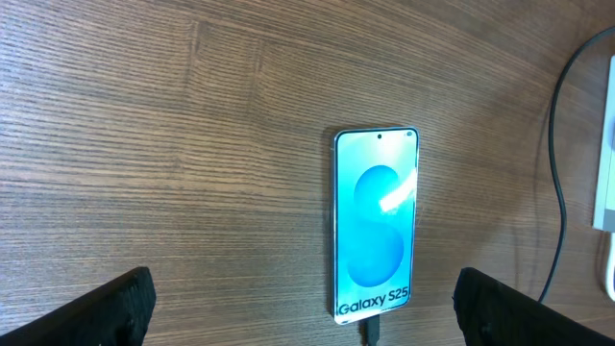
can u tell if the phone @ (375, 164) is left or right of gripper right
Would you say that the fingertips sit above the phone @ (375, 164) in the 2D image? no
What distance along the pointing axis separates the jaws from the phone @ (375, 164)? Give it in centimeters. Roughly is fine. 13 centimeters
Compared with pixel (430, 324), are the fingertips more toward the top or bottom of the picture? top
